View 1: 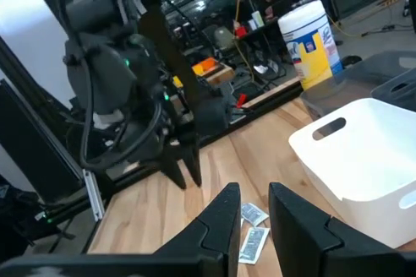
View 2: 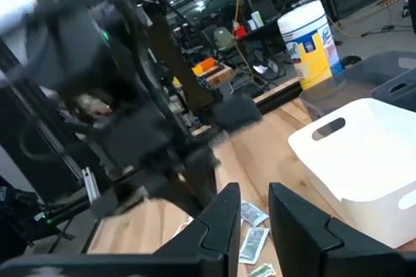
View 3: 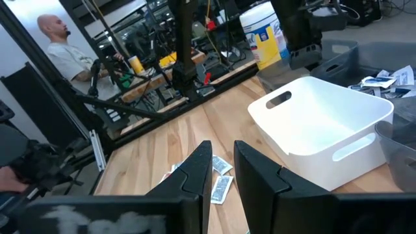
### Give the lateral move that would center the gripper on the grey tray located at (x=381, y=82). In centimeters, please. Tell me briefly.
My estimate is 28.1cm right.

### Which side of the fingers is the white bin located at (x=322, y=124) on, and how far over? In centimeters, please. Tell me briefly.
For the white bin located at (x=322, y=124): 20.4cm right.

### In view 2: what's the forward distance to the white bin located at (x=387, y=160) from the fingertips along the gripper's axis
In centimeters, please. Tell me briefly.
The white bin located at (x=387, y=160) is 26.5cm ahead.

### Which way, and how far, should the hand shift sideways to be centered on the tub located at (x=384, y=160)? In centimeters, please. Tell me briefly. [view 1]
Looks like 20.3cm right.

